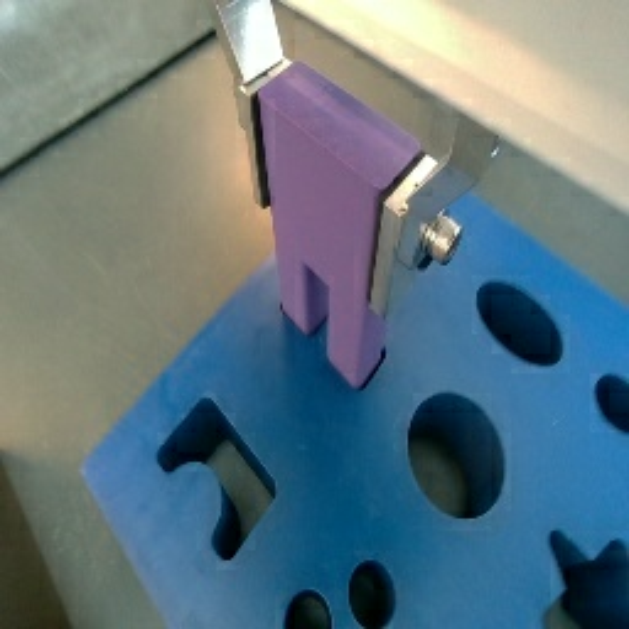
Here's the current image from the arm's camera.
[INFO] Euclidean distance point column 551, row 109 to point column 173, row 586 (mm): 167
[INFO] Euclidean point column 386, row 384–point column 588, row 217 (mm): 219
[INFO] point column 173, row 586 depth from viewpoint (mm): 151
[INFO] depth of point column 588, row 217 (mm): 288
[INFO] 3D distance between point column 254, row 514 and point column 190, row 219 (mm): 172
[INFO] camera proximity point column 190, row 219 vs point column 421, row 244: point column 421, row 244
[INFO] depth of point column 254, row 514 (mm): 208
